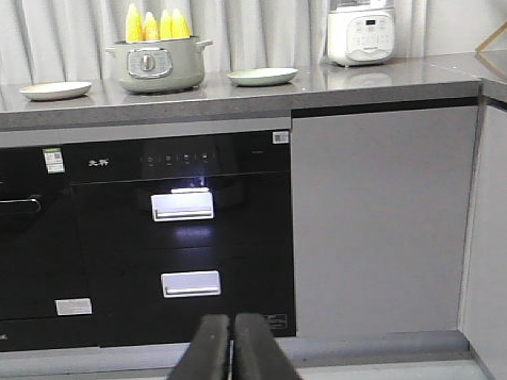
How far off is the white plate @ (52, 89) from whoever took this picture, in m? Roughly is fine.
Maybe 1.51 meters.
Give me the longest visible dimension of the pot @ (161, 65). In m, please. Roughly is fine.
I'd say 0.23 meters.
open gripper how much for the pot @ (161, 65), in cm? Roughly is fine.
That'd be about 12 centimeters.
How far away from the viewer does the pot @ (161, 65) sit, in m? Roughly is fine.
Close to 1.38 meters.
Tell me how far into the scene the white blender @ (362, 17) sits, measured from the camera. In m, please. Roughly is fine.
Roughly 1.63 meters from the viewpoint.
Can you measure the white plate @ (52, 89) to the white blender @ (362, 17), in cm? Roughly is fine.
Close to 94 centimeters.
